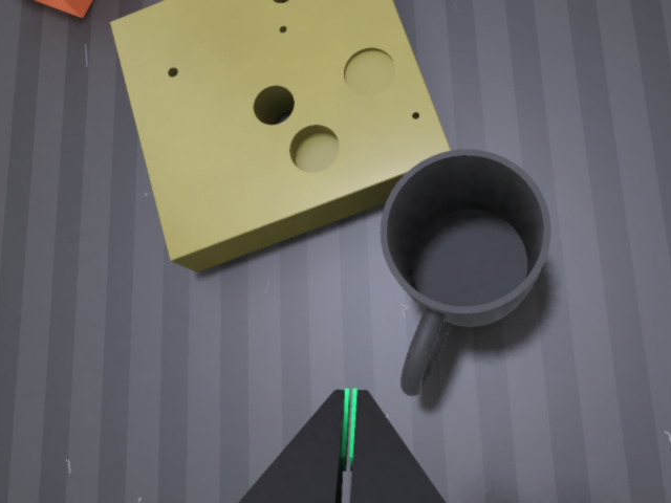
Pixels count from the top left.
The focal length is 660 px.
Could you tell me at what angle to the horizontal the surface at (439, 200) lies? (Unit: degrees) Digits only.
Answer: 87
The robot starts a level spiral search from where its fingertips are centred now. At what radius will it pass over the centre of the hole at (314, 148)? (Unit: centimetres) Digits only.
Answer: 14.8
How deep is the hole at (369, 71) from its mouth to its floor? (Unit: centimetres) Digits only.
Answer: 0.3
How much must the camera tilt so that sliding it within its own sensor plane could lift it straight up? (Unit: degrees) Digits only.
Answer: 72
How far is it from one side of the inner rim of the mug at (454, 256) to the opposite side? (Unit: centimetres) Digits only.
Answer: 6.9
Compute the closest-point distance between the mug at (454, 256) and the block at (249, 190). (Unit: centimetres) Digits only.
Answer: 1.5
